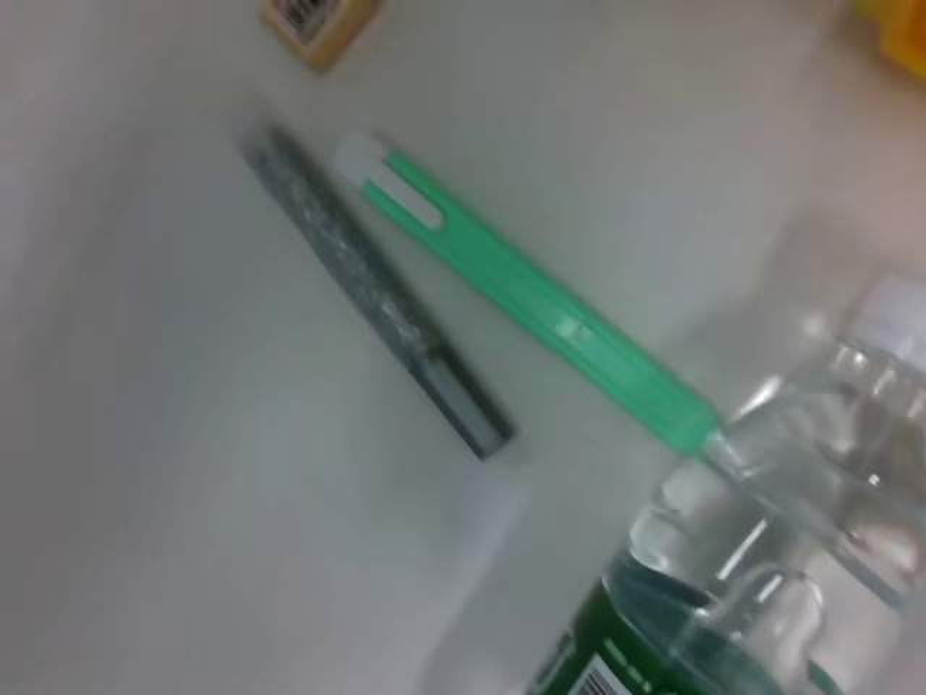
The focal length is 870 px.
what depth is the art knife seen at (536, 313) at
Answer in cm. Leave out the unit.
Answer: 23
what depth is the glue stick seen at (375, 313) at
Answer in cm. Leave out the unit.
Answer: 24
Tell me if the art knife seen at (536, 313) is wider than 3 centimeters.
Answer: no
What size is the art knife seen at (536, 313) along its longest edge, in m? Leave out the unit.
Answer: 0.12
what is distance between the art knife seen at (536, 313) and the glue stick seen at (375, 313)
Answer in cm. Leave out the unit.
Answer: 4
